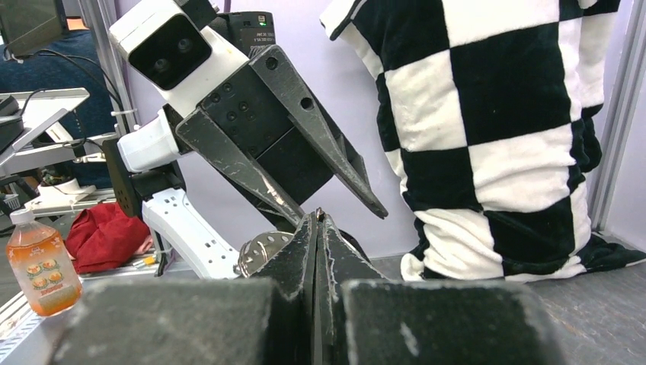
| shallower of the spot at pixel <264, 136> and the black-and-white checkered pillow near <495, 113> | The spot at pixel <264, 136>. |
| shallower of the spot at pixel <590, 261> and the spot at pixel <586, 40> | The spot at pixel <586, 40>. |
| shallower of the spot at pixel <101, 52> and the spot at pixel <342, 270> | The spot at pixel <342, 270>. |
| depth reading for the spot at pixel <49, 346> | 549 millimetres. |
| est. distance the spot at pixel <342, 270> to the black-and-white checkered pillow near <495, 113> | 483 millimetres. |
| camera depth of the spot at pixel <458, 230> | 566 millimetres. |
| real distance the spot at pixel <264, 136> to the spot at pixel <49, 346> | 612 millimetres. |
